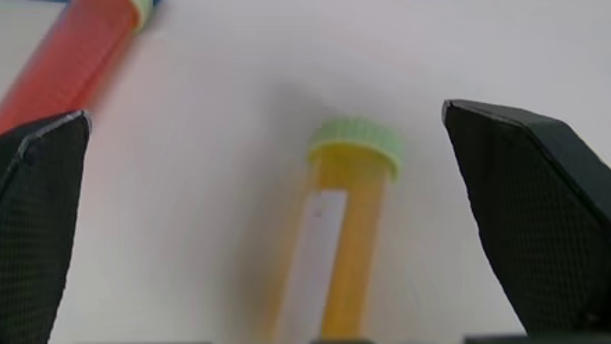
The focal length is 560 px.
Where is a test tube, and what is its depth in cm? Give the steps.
Location: (354, 153)
Endpoints: (297, 229), (374, 245)
Apparent span = √((374 − 297)² + (245 − 229)²) = 79 px
Physical span ≈ 2.6 cm
Distance from the camera = focal length × physical span ÷ apparent span = 560 × 2.6 ÷ 79 = 18.4 cm
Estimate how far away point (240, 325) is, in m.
0.19
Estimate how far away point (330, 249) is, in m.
0.18
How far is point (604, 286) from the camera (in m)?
0.06
